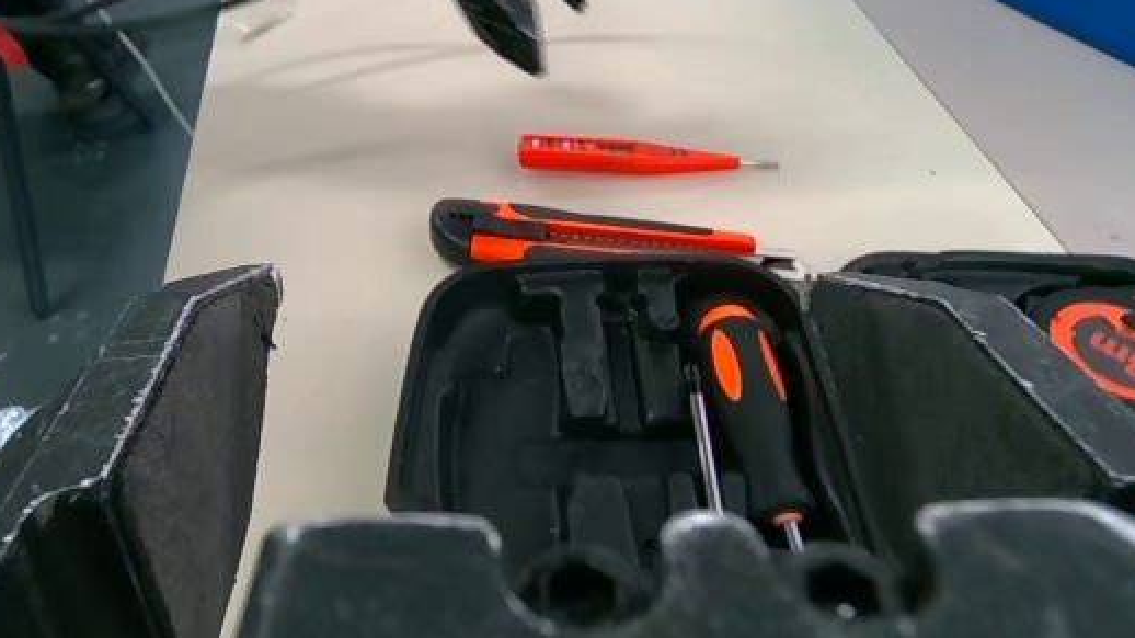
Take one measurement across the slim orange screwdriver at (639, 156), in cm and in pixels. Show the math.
Actual size ≈ 12.1 cm
Edges: (520, 150), (776, 164)
Apparent size = sqrt((776 - 520)^2 + (164 - 150)^2) = 256 px
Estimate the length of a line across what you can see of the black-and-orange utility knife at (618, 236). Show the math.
Actual size ≈ 13.5 cm
Edges: (430, 230), (756, 241)
Apparent size = sqrt((756 - 430)^2 + (241 - 230)^2) = 326 px
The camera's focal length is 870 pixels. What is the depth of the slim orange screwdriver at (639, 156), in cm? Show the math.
Depth = focal length * actual size / apparent size = 870 * 12.1 / 256 = 41.1 cm
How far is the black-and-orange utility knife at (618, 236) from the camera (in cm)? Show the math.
Depth = focal length * actual size / apparent size = 870 * 13.5 / 326 = 36.0 cm
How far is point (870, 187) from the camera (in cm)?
39.8
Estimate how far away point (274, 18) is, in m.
0.521
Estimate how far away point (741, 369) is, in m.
0.292
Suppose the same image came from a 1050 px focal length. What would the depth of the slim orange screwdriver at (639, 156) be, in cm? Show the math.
Depth = focal length * actual size / apparent size = 1050 * 12.1 / 256 = 49.6 cm
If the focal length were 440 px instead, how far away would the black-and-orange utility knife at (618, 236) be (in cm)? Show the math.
Depth = focal length * actual size / apparent size = 440 * 13.5 / 326 = 18.2 cm
